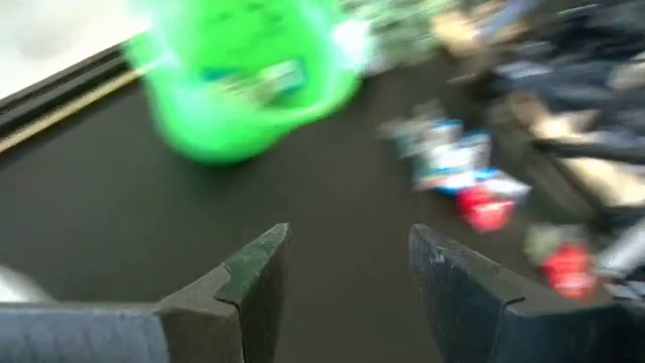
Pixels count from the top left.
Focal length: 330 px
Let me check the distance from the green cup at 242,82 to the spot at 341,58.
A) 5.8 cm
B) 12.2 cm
B) 12.2 cm
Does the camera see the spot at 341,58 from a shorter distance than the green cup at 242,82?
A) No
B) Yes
B) Yes
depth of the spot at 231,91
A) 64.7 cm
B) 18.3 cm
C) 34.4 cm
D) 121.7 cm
C) 34.4 cm
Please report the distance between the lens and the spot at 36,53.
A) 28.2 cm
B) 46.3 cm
A) 28.2 cm
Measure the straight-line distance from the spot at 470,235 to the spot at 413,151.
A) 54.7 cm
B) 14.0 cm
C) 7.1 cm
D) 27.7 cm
B) 14.0 cm
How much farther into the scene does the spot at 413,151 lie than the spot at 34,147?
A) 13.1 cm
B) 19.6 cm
B) 19.6 cm
